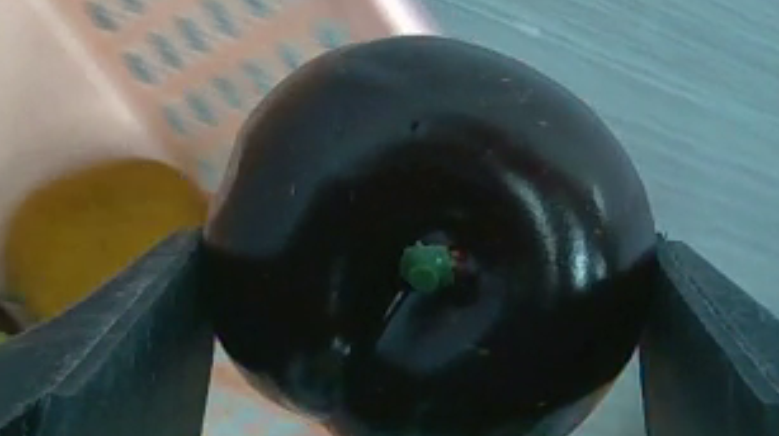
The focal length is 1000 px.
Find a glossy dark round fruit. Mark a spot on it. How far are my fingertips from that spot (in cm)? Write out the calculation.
Where the fingertips would meet: pixel (416, 257), depth: about 14.9 cm
Glossy dark round fruit: pixel (427, 252), depth: about 12.2 cm
Forward = object depth - fingertip depth = 12.2 - 14.9 = -2.7 cm
Right of the fingertips: about 0.2 cm
Down from the fingertips: about -0.4 cm
Total distance = sqrt(forward^2 + right^2 + down^2) = sqrt((-2.7)^2 + 0.2^2 + (-0.4)^2) = 2.7 cm
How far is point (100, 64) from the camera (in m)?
0.369
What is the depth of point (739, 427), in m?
0.092
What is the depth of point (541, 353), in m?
0.124
